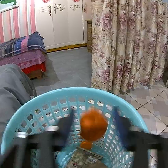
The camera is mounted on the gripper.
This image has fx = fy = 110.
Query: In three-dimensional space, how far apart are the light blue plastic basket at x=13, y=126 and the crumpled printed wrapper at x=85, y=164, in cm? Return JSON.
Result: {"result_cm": 25.1}
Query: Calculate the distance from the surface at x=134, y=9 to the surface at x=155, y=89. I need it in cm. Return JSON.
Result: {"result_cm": 90.4}
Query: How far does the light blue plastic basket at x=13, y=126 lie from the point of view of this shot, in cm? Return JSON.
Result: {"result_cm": 16.1}
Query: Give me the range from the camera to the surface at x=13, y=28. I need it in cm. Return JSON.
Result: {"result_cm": 223.1}
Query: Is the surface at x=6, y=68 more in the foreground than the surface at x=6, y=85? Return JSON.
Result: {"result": false}
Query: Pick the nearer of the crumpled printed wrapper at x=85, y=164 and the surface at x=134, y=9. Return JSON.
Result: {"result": "crumpled printed wrapper at x=85, y=164"}
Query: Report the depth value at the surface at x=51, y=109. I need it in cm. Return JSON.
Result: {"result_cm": 24.7}
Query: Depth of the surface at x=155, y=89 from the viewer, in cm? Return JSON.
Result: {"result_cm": 102.5}
